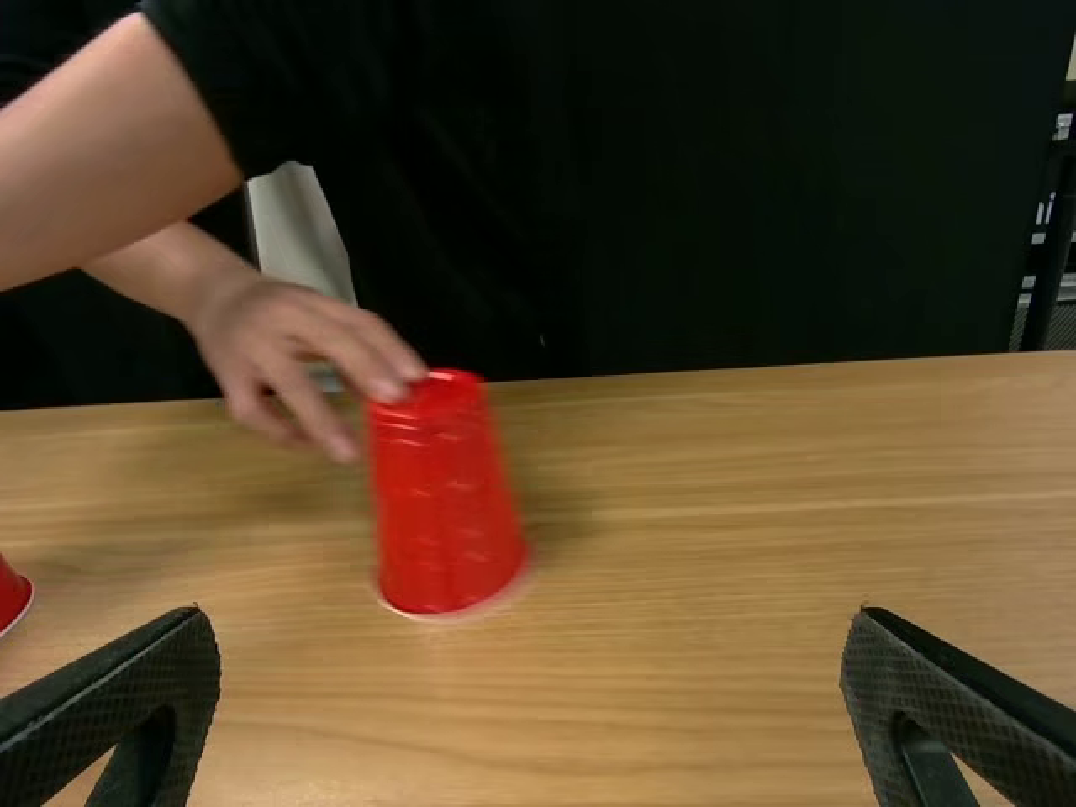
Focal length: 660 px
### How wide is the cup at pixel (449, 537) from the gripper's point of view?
72 mm wide.

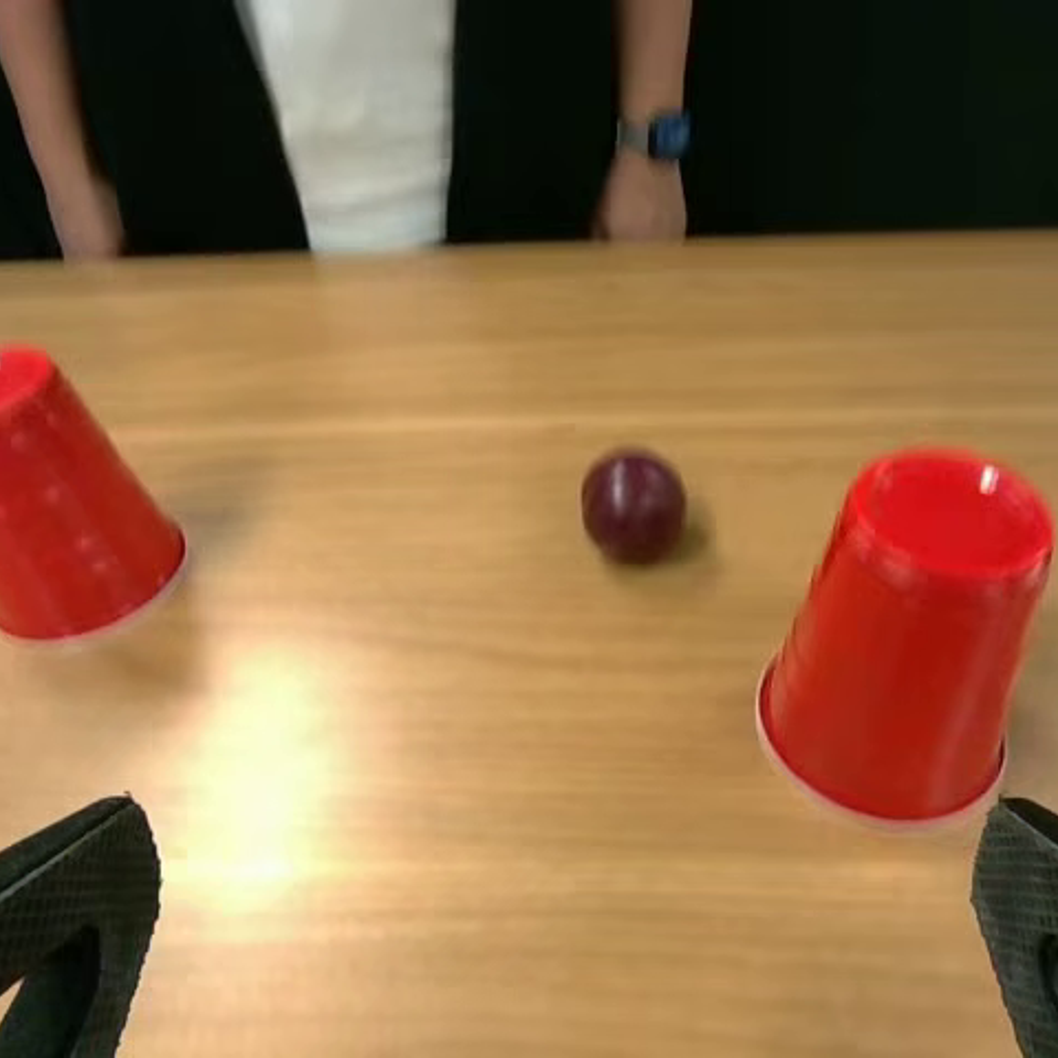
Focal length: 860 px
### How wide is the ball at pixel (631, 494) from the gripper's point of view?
48 mm wide.

